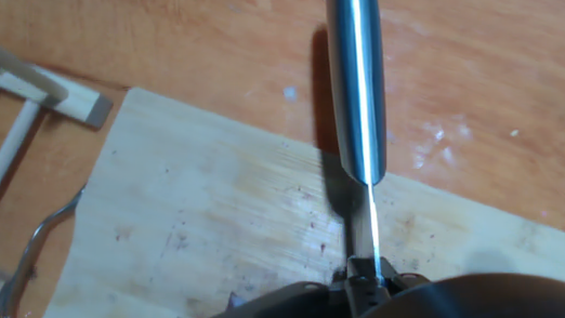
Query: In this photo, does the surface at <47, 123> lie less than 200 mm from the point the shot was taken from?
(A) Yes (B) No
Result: B
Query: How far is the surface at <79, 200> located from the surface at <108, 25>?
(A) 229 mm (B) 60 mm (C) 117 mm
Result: C
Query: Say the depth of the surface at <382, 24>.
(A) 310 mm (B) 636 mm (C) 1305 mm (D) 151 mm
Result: A
